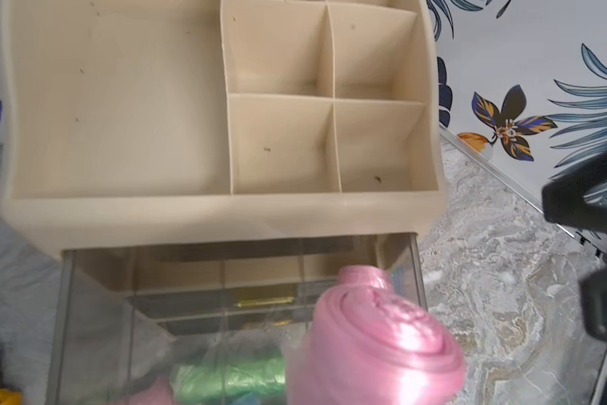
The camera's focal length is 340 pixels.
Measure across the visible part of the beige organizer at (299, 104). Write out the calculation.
True size ≈ 19.8 cm
Opposite edges: (7, 108), (435, 108)
Size in the image = 435 − 7 = 428 px
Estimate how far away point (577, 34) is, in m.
0.417
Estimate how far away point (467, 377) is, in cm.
41.2
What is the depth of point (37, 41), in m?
0.160
